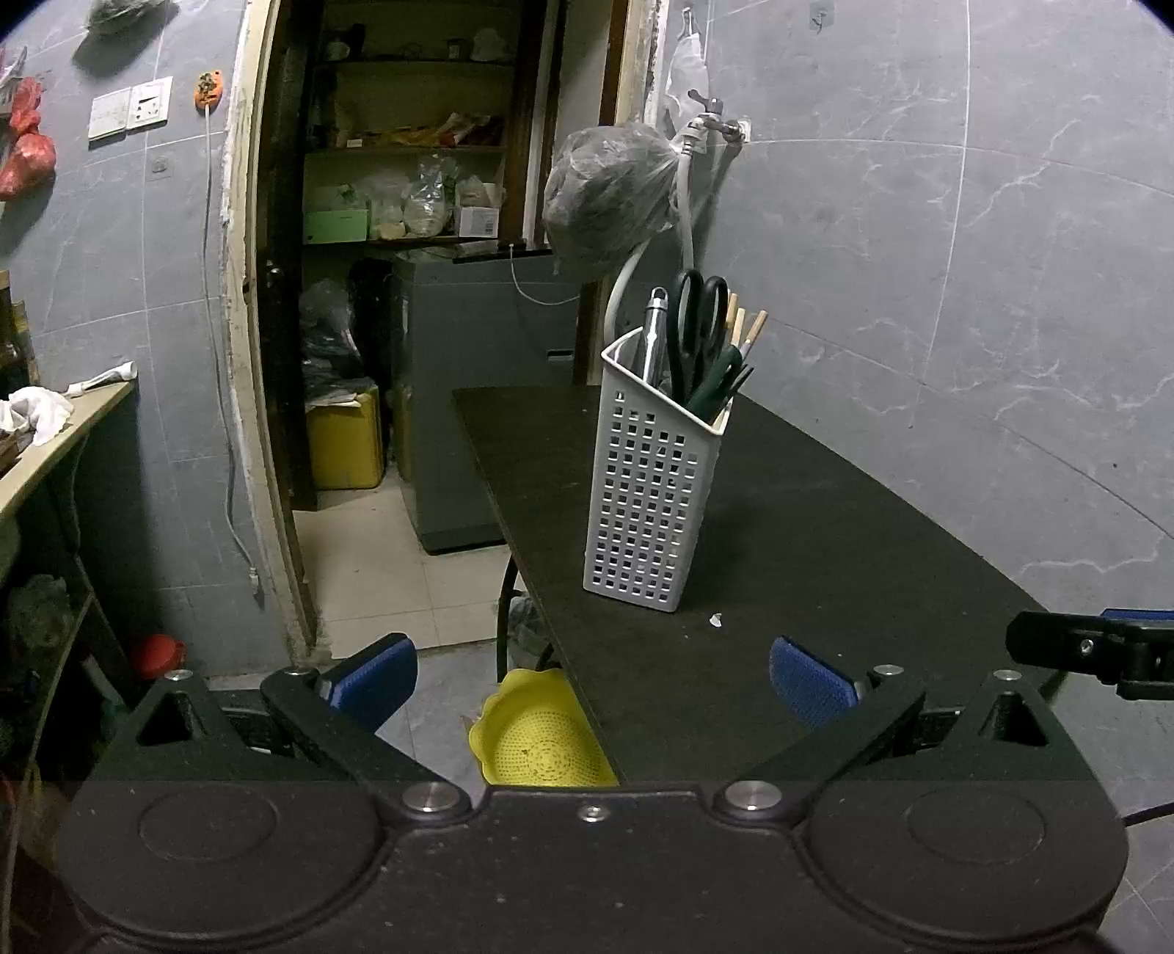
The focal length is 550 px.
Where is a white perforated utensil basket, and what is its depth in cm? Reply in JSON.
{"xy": [654, 452], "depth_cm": 36.9}
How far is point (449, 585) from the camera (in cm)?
151.3
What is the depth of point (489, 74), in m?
1.619
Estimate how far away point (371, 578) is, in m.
1.503
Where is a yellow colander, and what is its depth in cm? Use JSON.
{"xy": [532, 733], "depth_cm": 71.1}
